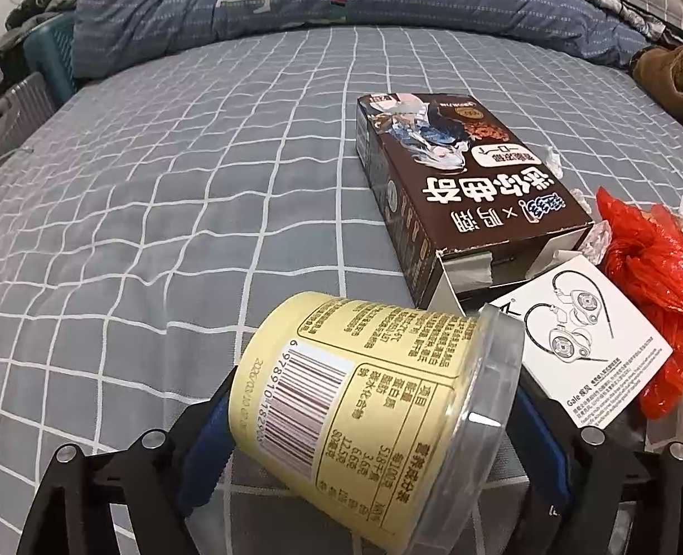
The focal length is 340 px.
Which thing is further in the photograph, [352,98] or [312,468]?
[352,98]

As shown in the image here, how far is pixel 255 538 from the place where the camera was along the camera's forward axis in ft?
0.33

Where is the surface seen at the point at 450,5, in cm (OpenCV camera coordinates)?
(21.3, -57.6, 52.8)

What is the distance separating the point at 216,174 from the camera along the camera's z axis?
0.25 metres

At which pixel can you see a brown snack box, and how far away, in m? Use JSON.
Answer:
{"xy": [464, 194], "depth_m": 0.148}

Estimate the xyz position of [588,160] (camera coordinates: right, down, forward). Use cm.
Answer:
(22.9, -11.3, 24.8)

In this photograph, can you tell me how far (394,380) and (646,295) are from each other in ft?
0.45

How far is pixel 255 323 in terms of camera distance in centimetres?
16.1

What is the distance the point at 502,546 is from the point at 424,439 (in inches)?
3.63

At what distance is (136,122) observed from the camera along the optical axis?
0.37m

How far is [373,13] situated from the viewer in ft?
1.86

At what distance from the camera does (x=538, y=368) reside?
10.6 centimetres

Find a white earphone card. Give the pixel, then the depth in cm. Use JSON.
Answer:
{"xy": [592, 345], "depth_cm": 10.6}

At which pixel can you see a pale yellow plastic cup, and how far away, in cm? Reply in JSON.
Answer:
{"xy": [369, 418], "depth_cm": 6.9}

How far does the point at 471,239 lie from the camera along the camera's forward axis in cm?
13.3

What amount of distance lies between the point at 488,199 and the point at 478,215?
13mm

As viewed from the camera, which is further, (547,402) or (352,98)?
(352,98)

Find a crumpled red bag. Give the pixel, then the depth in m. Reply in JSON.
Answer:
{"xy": [648, 284], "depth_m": 0.112}

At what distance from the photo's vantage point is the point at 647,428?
10.7 centimetres

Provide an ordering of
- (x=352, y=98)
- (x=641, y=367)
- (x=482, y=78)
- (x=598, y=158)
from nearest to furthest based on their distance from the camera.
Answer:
(x=641, y=367) < (x=598, y=158) < (x=352, y=98) < (x=482, y=78)
